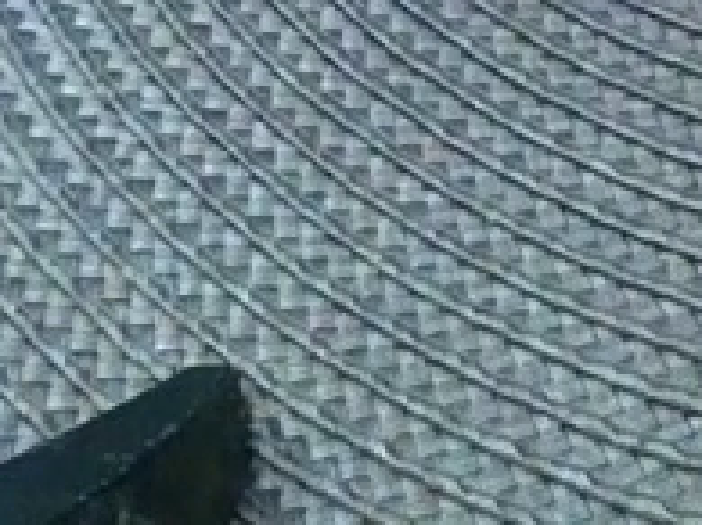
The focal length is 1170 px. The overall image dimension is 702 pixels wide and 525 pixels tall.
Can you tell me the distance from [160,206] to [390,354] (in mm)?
29

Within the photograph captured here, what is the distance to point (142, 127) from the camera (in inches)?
5.12

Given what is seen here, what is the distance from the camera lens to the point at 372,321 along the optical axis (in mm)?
118

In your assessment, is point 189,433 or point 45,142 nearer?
point 189,433

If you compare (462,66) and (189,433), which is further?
(462,66)

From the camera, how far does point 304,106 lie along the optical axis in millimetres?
132

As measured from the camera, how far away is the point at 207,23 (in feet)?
0.450

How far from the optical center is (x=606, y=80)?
0.133m

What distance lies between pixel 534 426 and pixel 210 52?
5.7 centimetres

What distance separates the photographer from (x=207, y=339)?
11.8 centimetres

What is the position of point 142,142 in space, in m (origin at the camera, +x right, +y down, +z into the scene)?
(-0.022, -0.013, 0.129)

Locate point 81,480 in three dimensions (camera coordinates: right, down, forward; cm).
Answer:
(-1.8, 1.5, 8.7)

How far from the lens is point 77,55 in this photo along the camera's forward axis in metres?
0.134

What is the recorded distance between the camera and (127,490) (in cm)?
8.9

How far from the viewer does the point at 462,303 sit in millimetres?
118

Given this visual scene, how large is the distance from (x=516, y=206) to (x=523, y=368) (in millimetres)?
20

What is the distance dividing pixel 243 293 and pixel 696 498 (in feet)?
0.160

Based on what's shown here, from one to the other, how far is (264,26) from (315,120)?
14mm

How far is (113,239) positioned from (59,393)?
1.7cm

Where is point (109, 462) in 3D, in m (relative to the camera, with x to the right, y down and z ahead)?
(-0.017, 0.014, 0.090)
